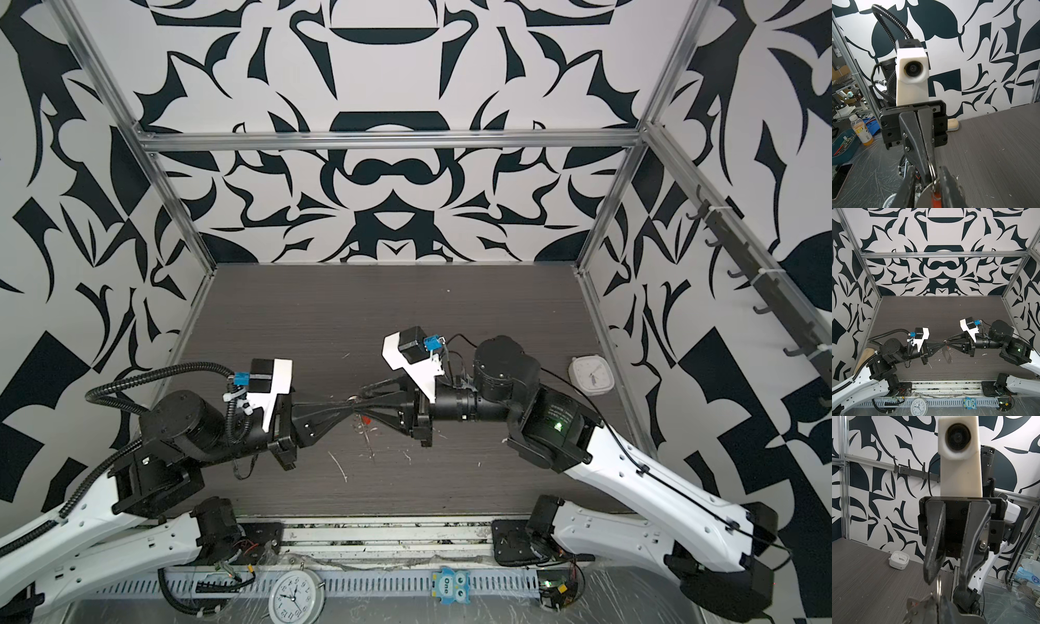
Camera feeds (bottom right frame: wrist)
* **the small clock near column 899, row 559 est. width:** 9.6 cm
